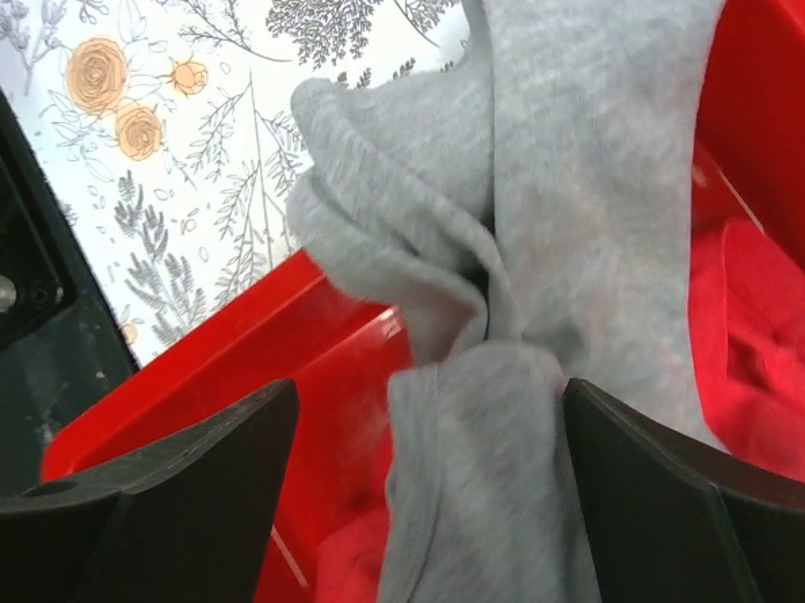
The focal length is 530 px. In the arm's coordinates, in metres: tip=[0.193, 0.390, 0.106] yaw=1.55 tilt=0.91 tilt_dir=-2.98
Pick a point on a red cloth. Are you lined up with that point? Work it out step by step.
Red cloth: pixel (781, 363)
Where the gripper would land, going straight down: (429, 391)
Error right in the picture ≈ 0.113 m
Error up in the picture ≈ 0.004 m
Picture right, in the arm's axes = (cos(yaw), sin(yaw)) = (cos(1.55), sin(1.55)) = (0.021, 1.000)
Picture up, in the arm's axes = (-sin(yaw), cos(yaw)) = (-1.000, 0.021)
Move = error right × picture right + error up × picture up = 0.113 × (0.021, 1.000) + 0.004 × (-1.000, 0.021) = (-0.002, 0.113) m
Goal = tip + move = (0.193, 0.390) + (-0.002, 0.113) = (0.191, 0.503) m
Distance to move = √((-0.002)² + 0.113²) = 0.113 m
Lined up (within 0.02 m)? 0.113 ≥ 0.02, so no
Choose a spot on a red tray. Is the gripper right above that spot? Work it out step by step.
Red tray: pixel (783, 100)
Where the gripper would land, going straight down: (429, 391)
Error right in the picture ≈ 0.100 m
Error up in the picture ≈ 0.083 m
Picture right, in the arm's axes = (cos(yaw), sin(yaw)) = (cos(1.55), sin(1.55)) = (0.021, 1.000)
Picture up, in the arm's axes = (-sin(yaw), cos(yaw)) = (-1.000, 0.021)
Move = error right × picture right + error up × picture up = 0.100 × (0.021, 1.000) + 0.083 × (-1.000, 0.021) = (-0.081, 0.102) m
Goal = tip + move = (0.193, 0.390) + (-0.081, 0.102) = (0.112, 0.492) m
Distance to move = √((-0.081)² + 0.102²) = 0.130 m
Lined up (within 0.02 m)? 0.130 ≥ 0.02, so no
